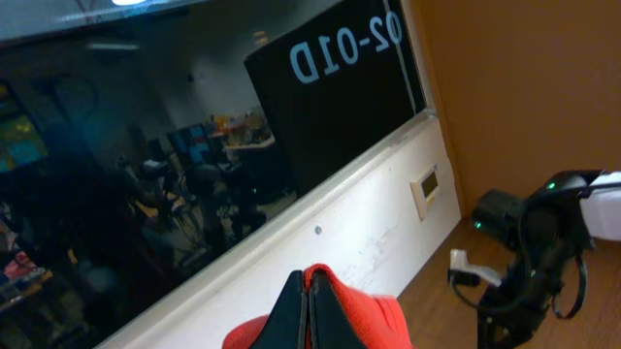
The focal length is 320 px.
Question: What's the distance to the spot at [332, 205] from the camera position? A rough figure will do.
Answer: 28in.

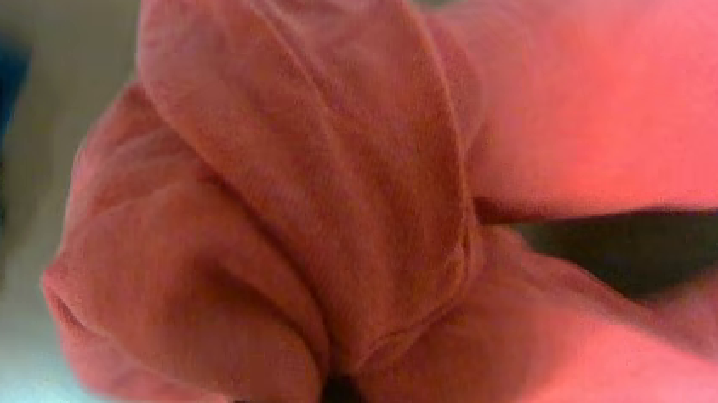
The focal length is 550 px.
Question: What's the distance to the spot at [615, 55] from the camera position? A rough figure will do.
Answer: 8in.

